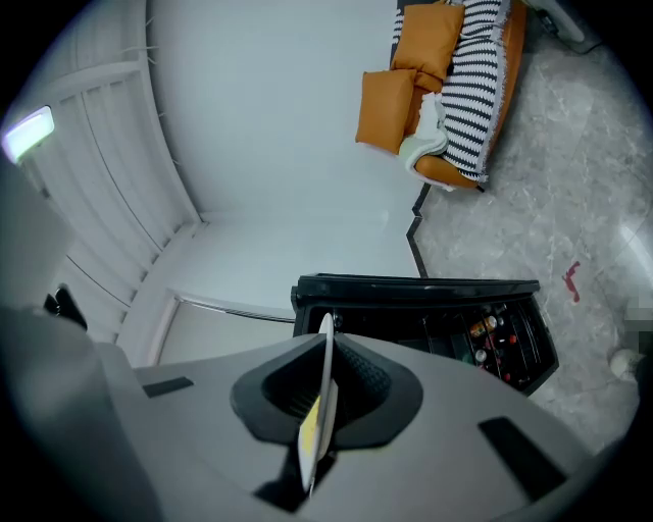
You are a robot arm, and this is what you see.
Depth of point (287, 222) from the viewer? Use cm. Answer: About 172.8 centimetres
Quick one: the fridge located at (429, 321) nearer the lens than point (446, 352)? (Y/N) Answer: Y
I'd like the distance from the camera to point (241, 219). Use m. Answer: About 1.692 metres
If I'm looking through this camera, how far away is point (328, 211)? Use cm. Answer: About 161.6 centimetres
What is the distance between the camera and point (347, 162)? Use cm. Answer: About 122.3 centimetres
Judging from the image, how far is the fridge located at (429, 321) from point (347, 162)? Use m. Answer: About 1.324 metres
